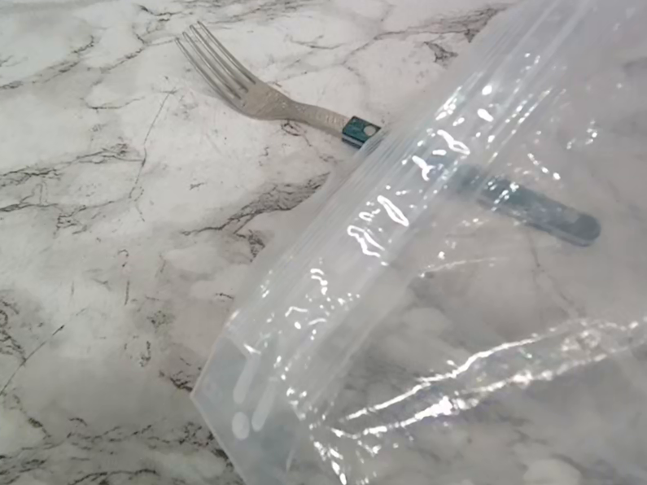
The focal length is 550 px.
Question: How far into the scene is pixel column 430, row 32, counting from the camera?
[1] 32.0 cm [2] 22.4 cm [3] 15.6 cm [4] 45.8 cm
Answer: 1

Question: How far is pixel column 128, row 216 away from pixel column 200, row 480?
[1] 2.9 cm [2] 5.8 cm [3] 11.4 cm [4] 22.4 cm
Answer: 3

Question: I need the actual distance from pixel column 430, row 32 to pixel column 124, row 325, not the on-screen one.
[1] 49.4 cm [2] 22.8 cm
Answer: 2

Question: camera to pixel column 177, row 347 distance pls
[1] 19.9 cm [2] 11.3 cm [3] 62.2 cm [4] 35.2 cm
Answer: 1

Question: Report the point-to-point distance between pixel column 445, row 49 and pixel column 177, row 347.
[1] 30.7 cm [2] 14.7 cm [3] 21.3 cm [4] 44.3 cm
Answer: 3

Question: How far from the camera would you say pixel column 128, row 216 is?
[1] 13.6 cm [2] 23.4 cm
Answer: 2

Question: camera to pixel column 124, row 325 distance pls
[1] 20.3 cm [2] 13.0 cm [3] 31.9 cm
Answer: 1

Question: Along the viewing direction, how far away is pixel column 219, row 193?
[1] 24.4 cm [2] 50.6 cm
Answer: 1

